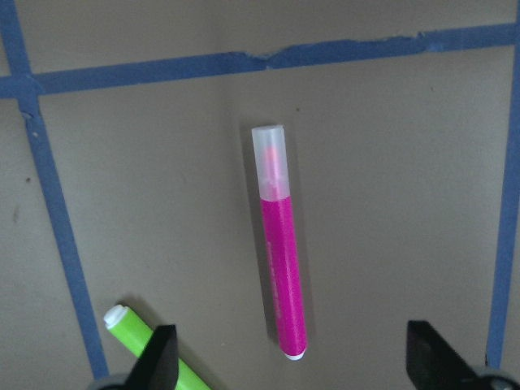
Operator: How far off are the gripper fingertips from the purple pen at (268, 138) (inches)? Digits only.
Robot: 3.5
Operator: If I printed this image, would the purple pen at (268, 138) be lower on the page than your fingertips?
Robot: no
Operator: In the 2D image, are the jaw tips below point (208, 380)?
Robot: no
